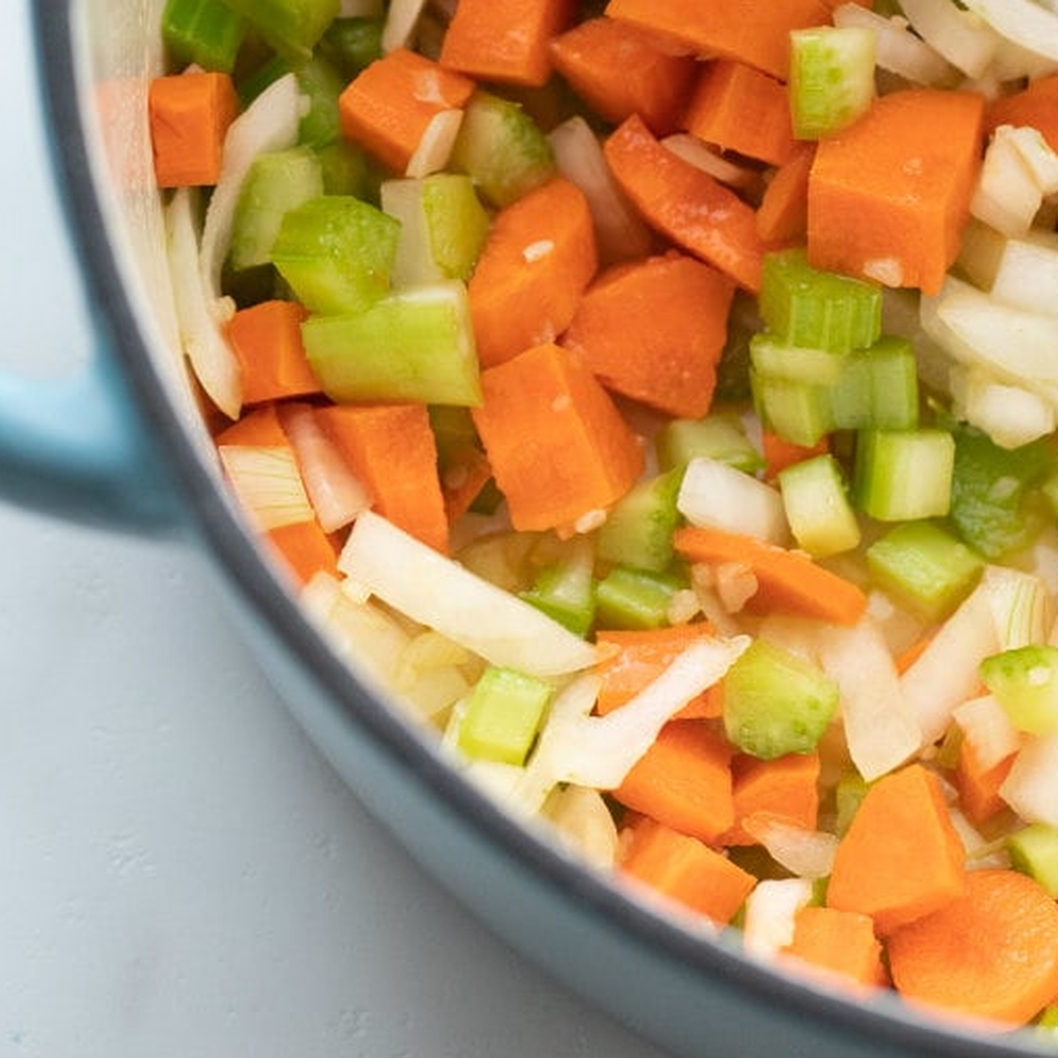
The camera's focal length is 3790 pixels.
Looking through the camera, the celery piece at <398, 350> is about 44.9 cm away.
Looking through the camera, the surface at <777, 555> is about 45.4 cm away.
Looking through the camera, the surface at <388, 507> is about 45.1 cm away.
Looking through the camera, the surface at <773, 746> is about 44.5 cm away.
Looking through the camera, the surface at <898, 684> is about 45.5 cm away.
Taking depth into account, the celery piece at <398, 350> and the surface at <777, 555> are 5.2 cm apart.
